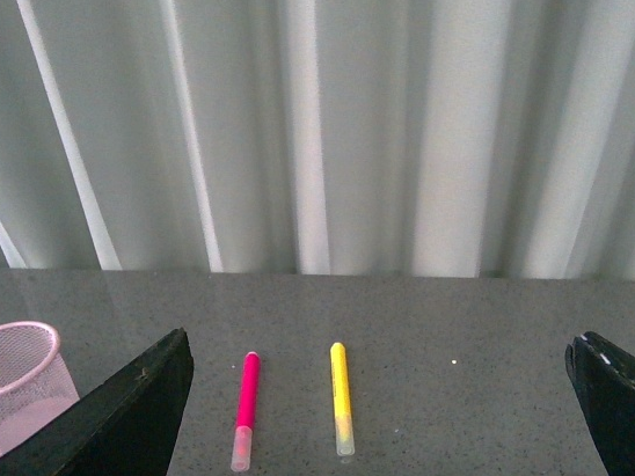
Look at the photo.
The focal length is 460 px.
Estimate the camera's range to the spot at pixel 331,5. 480 mm
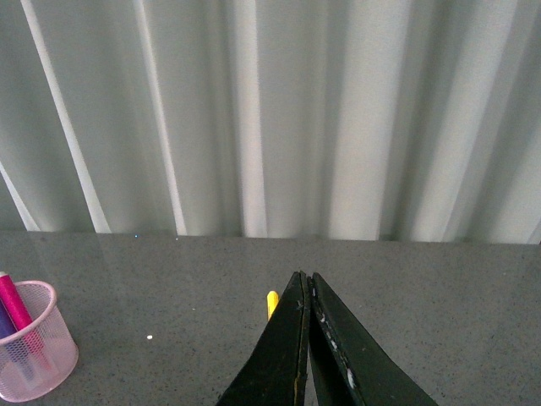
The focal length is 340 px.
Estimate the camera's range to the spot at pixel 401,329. 445 mm
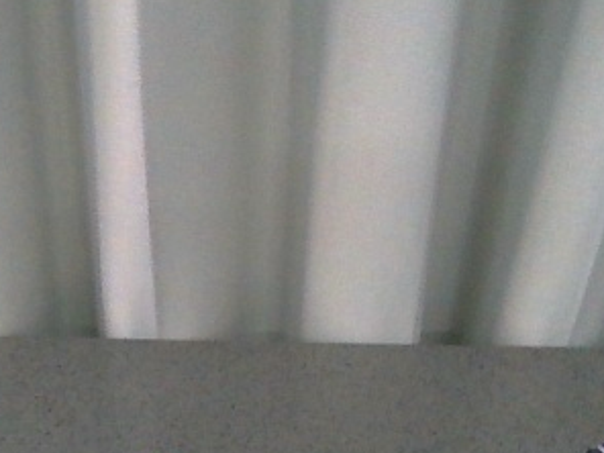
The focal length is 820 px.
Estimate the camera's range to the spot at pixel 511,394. 612 mm
